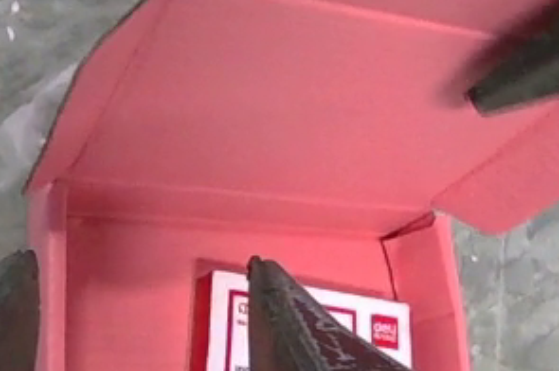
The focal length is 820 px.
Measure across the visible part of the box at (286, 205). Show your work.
Real span ≈ 14.2 cm
Edges: (29, 203), (544, 207)
Span in the image = √((544 - 29)² + (207 - 203)²) = 515 px
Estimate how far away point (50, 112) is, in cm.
24.6
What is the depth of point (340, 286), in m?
0.261
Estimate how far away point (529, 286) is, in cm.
29.8
